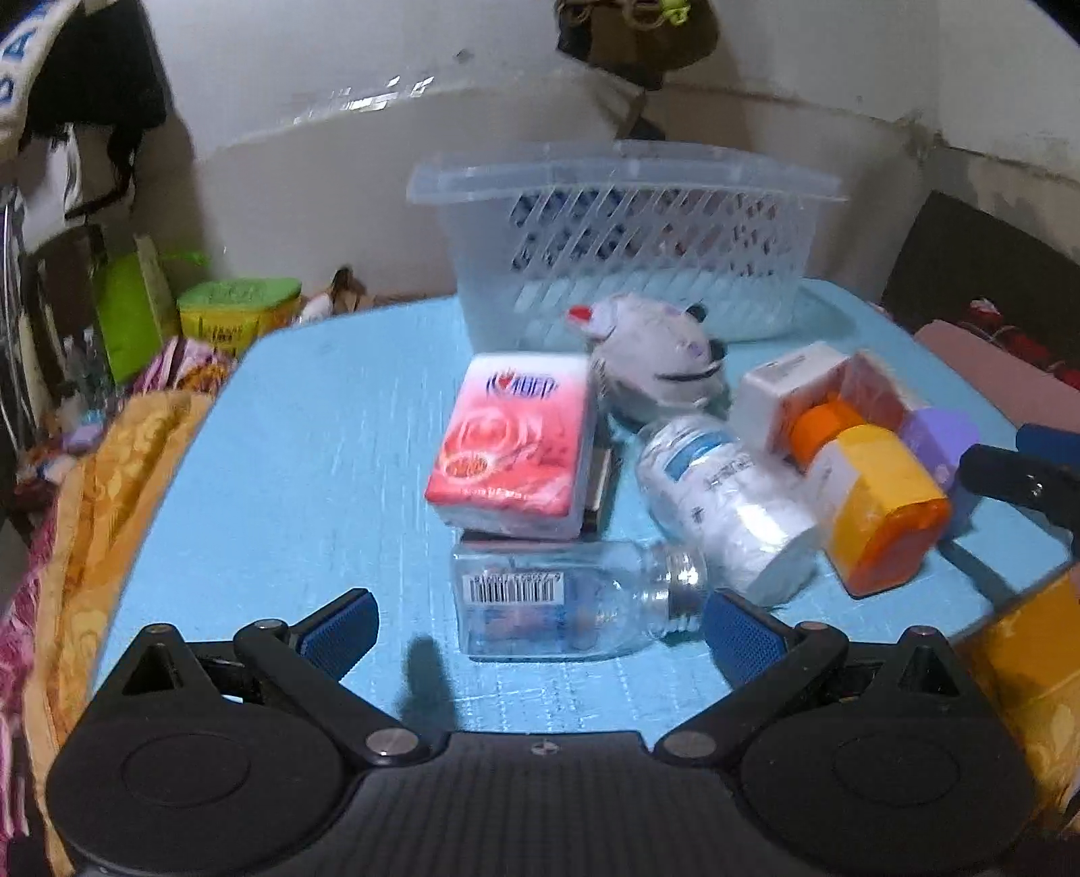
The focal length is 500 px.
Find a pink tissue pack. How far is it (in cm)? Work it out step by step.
Position in the image: (511, 464)
Opposite edges: (446, 432), (590, 451)
Span in pixels = sqrt((590 - 446)**2 + (451 - 432)**2) = 145 px
Real span ~ 5.6 cm
Depth = focal length * real span / span in pixels = 500 * 5.6 / 145 = 19.3 cm
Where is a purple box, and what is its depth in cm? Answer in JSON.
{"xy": [939, 436], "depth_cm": 16.3}
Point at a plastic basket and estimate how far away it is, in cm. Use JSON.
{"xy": [549, 227], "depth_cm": 24.2}
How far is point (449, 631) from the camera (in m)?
0.176
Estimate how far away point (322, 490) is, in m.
0.238
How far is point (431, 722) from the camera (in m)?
0.149
